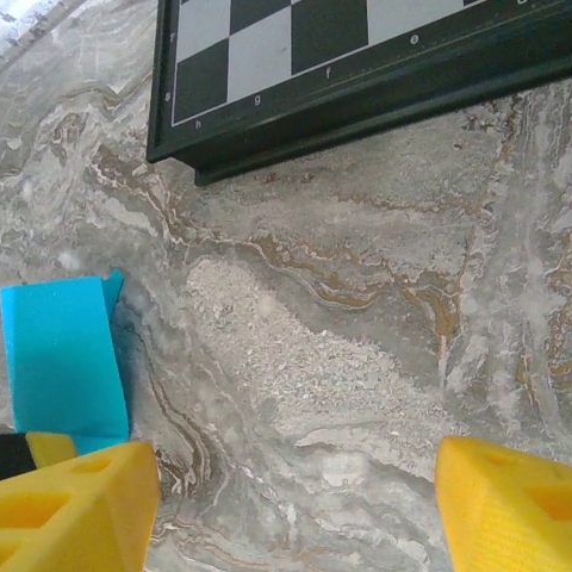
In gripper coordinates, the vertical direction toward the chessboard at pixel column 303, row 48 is up.
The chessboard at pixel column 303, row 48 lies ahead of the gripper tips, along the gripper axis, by 17.8 cm.
